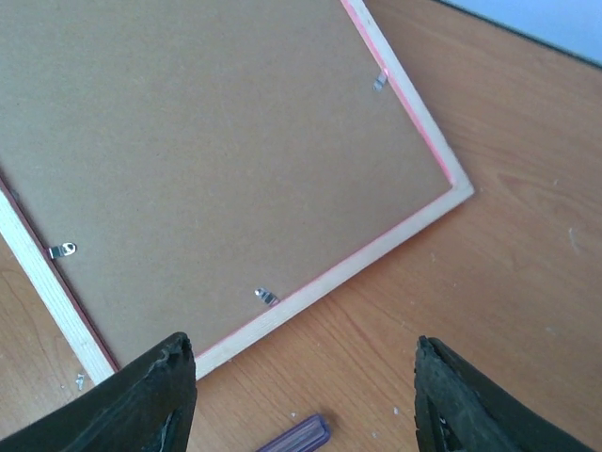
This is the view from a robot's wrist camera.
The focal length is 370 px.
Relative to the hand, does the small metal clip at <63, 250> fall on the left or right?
Left.
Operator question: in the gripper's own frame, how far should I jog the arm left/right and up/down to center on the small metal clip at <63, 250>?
Left by 17.2 centimetres and down by 6.3 centimetres.
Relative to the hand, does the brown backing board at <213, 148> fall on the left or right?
Left.
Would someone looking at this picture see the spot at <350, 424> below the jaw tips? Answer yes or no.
Yes.
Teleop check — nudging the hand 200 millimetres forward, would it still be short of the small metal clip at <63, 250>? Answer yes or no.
No.
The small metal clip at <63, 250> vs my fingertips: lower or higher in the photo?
Higher.
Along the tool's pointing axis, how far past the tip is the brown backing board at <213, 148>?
21.9 centimetres.
